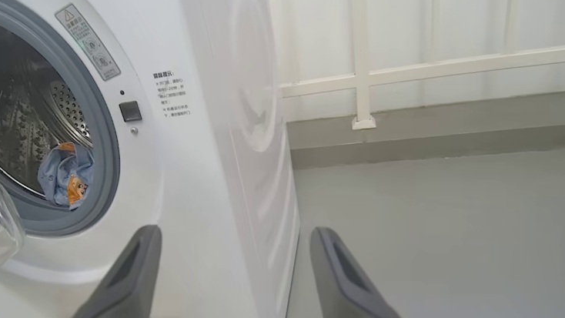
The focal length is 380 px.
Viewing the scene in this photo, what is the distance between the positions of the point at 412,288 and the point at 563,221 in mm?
398

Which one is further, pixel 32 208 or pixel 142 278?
pixel 32 208

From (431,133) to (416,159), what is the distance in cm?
8.6

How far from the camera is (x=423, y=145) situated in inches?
48.26

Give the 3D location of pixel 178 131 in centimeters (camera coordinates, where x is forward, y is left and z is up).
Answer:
(40.0, 11.2, 3.0)

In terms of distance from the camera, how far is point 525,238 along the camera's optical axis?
2.817 feet

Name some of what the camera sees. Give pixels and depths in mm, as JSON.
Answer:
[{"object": "white railing", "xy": [502, 61], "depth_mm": 1261}]

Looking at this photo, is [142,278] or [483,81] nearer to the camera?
[142,278]

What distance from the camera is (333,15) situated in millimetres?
1274

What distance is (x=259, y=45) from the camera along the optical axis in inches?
24.70

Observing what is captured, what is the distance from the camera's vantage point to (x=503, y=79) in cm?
136.8

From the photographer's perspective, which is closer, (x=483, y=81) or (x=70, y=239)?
(x=70, y=239)

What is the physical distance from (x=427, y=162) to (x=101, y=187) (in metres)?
1.022

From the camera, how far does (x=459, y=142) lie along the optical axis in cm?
120.9

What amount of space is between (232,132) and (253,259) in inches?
7.01

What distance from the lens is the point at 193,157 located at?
0.411 meters

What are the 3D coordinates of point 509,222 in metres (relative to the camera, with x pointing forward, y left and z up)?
(0.914, -0.507, -0.145)

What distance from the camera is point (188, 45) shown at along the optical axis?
14.33 inches
